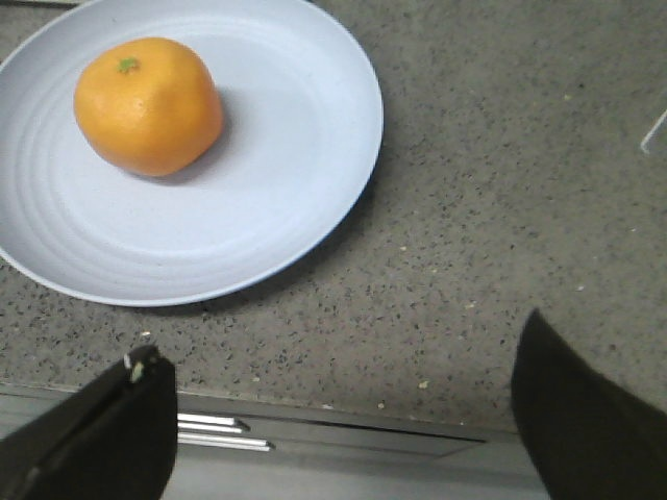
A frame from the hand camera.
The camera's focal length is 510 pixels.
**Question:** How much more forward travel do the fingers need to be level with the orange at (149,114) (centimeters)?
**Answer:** 15.5 centimeters.

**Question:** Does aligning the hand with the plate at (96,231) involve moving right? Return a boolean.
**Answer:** False

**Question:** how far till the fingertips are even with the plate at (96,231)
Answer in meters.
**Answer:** 0.168 meters.

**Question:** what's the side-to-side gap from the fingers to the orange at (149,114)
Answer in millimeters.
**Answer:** Left 91 millimeters.

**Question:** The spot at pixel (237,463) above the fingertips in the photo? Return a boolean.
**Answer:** False.

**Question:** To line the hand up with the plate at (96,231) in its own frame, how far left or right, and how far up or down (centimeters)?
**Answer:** Left 13.3 centimeters, then down 2.5 centimeters.

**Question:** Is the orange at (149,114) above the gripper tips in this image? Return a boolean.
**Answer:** True.

